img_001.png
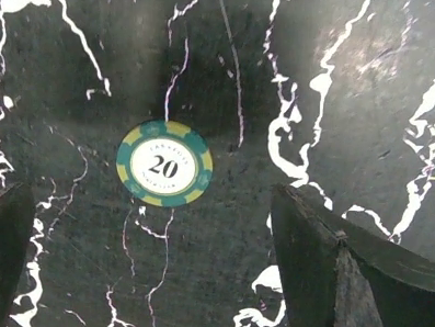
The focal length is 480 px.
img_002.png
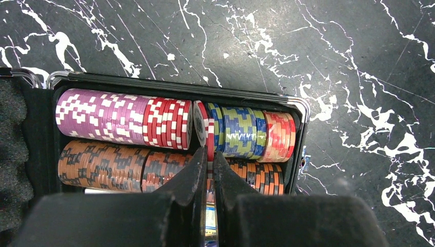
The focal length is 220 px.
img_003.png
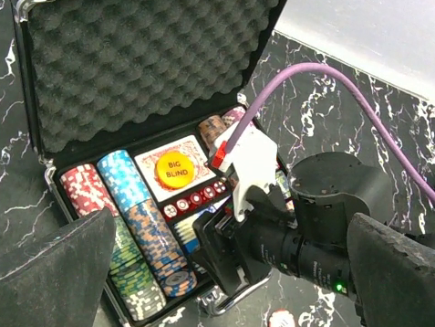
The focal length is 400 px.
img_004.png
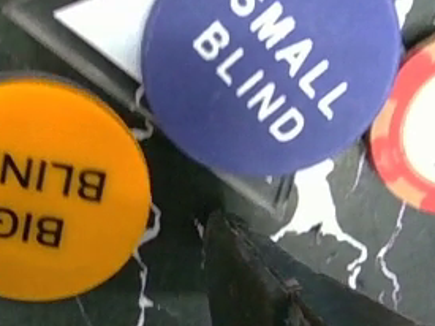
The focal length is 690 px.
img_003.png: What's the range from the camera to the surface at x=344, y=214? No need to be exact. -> The surface at x=344, y=214 lies at roughly 28 cm from the camera.
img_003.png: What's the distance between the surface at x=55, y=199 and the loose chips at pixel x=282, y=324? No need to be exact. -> The distance of the surface at x=55, y=199 from the loose chips at pixel x=282, y=324 is about 32 cm.
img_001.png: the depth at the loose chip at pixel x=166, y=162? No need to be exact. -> The estimated depth of the loose chip at pixel x=166, y=162 from the camera is 19 cm.
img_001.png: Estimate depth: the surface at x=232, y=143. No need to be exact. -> The distance between the lens and the surface at x=232, y=143 is 19 cm.
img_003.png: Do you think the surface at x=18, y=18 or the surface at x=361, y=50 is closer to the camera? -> Of the two, the surface at x=18, y=18 and the surface at x=361, y=50, the one nearest the camera is the surface at x=18, y=18.
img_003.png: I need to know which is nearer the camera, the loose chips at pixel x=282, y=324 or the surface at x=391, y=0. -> Comparing the loose chips at pixel x=282, y=324 with the surface at x=391, y=0, the nearer to the camera is the loose chips at pixel x=282, y=324.
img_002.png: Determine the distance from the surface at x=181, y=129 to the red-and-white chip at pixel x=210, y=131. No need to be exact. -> Going straight from the surface at x=181, y=129 to the red-and-white chip at pixel x=210, y=131 covers 4 cm.
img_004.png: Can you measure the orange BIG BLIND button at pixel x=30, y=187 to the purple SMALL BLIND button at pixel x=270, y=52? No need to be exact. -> A straight line from the orange BIG BLIND button at pixel x=30, y=187 to the purple SMALL BLIND button at pixel x=270, y=52 would be 5 cm long.
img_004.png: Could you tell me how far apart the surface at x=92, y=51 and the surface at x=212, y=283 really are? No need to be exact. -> A string stretched from the surface at x=92, y=51 to the surface at x=212, y=283 would measure 5 cm.
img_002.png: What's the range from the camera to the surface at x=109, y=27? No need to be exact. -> Seen from the camera, the surface at x=109, y=27 lies at a depth of 19 cm.
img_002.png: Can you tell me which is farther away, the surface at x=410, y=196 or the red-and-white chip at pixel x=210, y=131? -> Between the surface at x=410, y=196 and the red-and-white chip at pixel x=210, y=131, the one lying at greater depth is the surface at x=410, y=196.
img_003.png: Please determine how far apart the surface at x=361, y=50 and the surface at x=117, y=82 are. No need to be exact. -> Between the surface at x=361, y=50 and the surface at x=117, y=82, the distance is 55 cm.
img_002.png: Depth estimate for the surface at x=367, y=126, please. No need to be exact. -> The scene depth at the surface at x=367, y=126 is 20 cm.
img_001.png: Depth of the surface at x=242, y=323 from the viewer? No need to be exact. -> The distance from the camera to the surface at x=242, y=323 is 24 cm.
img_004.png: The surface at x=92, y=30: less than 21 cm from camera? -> Yes
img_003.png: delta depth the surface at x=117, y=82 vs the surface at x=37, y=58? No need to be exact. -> The surface at x=117, y=82 is more remote from the camera than the surface at x=37, y=58 by 9 cm.
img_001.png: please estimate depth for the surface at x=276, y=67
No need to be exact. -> The distance between the lens and the surface at x=276, y=67 is 17 cm.
